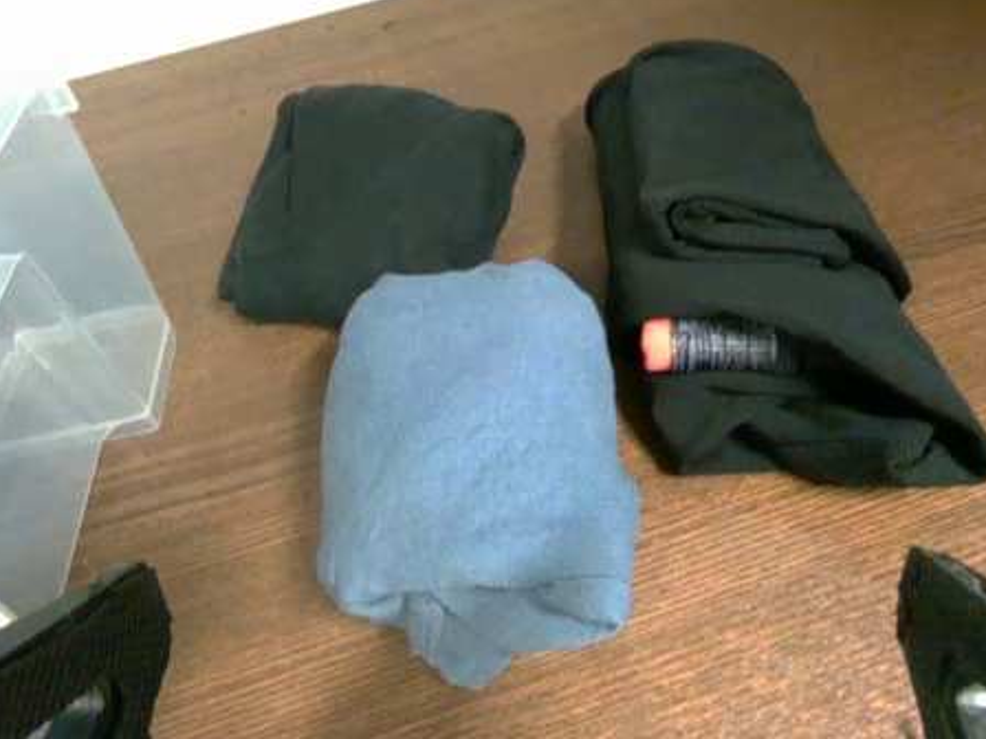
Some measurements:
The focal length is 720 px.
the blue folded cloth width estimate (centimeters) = 9
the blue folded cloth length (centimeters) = 13
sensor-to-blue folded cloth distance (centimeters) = 19
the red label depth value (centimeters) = 24
